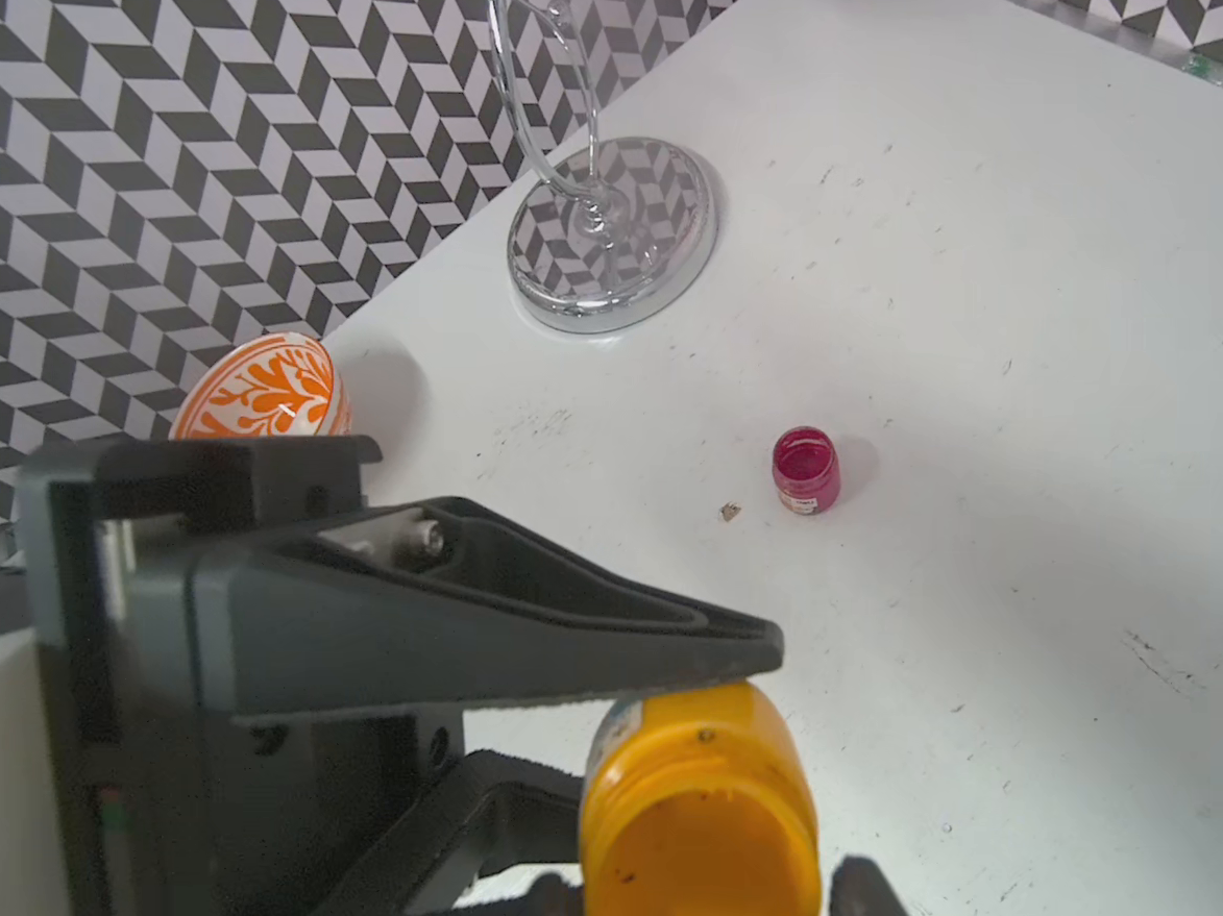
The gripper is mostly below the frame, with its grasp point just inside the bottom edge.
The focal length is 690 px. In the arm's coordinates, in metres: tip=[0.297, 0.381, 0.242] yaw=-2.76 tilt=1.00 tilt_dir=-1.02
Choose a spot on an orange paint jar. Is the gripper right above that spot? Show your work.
Orange paint jar: at (693, 734)
Spot straight below the gripper: (698, 908)
Error right in the picture ≈ 0.002 m
Error up in the picture ≈ 0.019 m
Picture right, in the arm's axes = (cos(yaw), sin(yaw)) = (cos(-2.76), sin(-2.76)) = (-0.928, -0.372)
Picture up, in the arm's axes = (-sin(yaw), cos(yaw)) = (0.372, -0.928)
Move = error right · picture right + error up · picture up = 0.002 · (-0.928, -0.372) + 0.019 · (0.372, -0.928) = (0.005, -0.018) m
Goal = tip + move = (0.297, 0.381) + (0.005, -0.018) = (0.302, 0.363) m
Distance to move = √(0.005² + (-0.018)²) = 0.019 m
Lined up (within 0.02 m)? 0.019 < 0.02, so yes
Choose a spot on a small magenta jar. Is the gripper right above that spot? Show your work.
Small magenta jar: at (805, 471)
Spot straight below the gripper: (698, 908)
Error right in the picture ≈ 0.016 m
Error up in the picture ≈ 0.188 m
Picture right, in the arm's axes = (cos(yaw), sin(yaw)) = (cos(-2.76), sin(-2.76)) = (-0.928, -0.372)
Picture up, in the arm's axes = (-sin(yaw), cos(yaw)) = (0.372, -0.928)
Move = error right · picture right + error up · picture up = 0.016 · (-0.928, -0.372) + 0.188 · (0.372, -0.928) = (0.055, -0.180) m
Goal = tip + move = (0.297, 0.381) + (0.055, -0.180) = (0.352, 0.201) m
Distance to move = √(0.055² + (-0.180)²) = 0.188 m
Lined up (within 0.02 m)? 0.188 ≥ 0.02, so no
